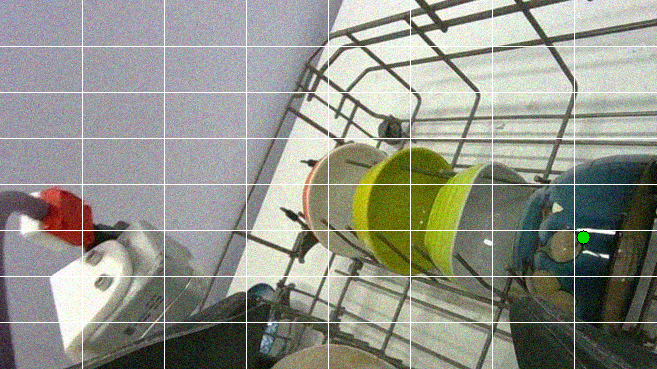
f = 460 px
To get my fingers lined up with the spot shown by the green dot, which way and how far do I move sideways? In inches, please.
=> Right: 4.3 in
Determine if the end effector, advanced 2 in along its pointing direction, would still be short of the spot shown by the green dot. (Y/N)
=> Y
